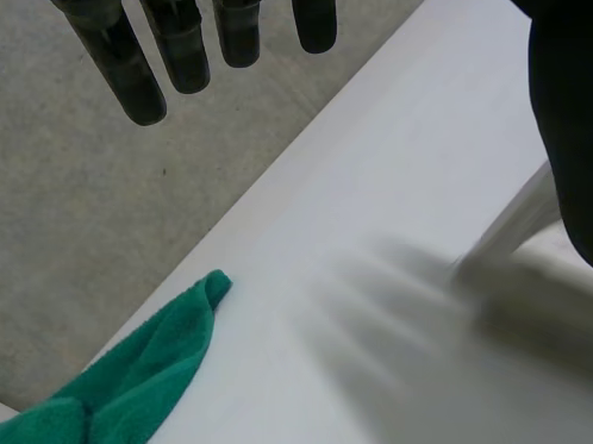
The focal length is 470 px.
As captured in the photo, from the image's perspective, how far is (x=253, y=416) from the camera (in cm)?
28.2

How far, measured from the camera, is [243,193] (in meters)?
0.68

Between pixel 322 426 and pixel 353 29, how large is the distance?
1.953 feet

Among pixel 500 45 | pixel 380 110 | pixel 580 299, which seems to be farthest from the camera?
pixel 380 110

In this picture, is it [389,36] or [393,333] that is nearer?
[393,333]

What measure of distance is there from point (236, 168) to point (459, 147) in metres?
0.40

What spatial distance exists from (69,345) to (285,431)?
491 mm

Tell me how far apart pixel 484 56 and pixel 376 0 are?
343 mm

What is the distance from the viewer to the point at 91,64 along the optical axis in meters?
0.59

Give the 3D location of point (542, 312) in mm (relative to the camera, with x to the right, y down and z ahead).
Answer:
(103, 38, 188)

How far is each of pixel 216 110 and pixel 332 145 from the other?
0.659ft

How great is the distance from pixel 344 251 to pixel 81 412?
25.8 cm

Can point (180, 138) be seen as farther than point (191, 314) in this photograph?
Yes

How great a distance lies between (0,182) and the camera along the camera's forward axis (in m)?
0.58

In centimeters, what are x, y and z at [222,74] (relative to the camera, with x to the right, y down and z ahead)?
(-9.8, -19.8, 63.6)

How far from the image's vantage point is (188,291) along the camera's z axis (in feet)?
1.38

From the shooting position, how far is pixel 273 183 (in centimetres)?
59.6

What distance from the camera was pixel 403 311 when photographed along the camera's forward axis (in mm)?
250

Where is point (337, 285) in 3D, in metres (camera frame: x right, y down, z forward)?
(0.028, 0.043, 0.314)

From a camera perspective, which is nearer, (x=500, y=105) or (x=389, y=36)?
(x=500, y=105)

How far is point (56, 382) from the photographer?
643 millimetres

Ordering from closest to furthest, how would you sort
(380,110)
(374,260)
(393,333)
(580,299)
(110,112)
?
(580,299), (393,333), (374,260), (380,110), (110,112)

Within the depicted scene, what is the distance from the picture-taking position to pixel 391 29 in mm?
699
